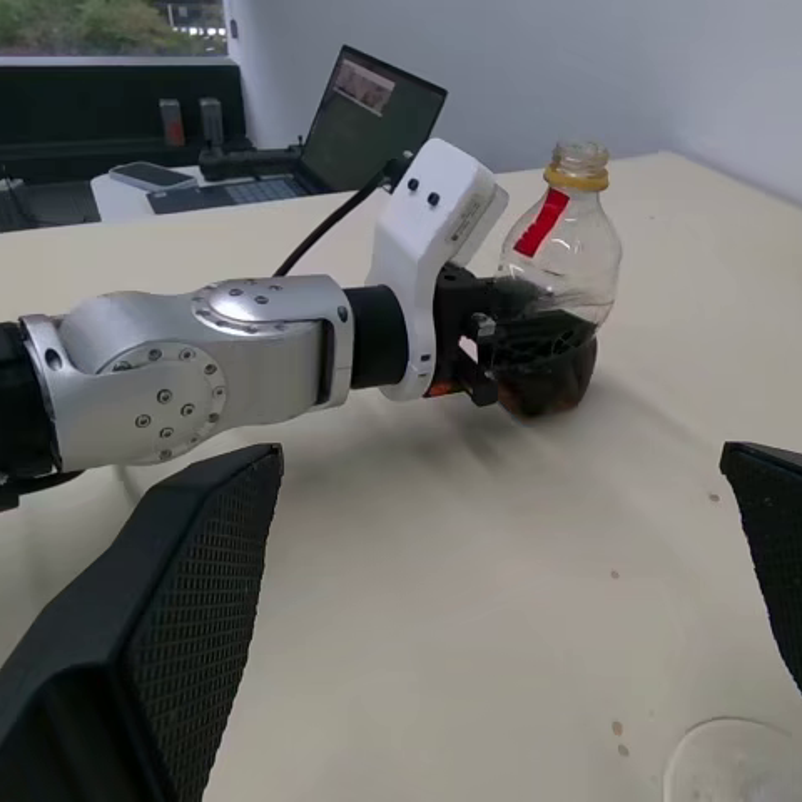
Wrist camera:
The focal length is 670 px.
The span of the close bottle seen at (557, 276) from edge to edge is 2.6 inches.
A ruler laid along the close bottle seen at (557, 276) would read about 5.8 inches.
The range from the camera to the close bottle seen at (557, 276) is 13.5 inches.
